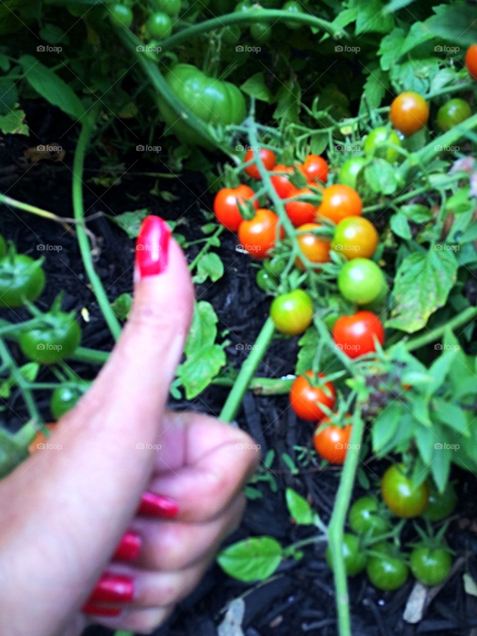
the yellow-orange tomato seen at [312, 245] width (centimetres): 2.2
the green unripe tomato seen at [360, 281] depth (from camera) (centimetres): 44.5
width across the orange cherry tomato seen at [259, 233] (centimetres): 2.9
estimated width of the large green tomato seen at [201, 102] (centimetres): 5.1
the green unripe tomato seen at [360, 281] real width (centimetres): 2.5
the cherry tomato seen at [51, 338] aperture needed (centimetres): 2.9
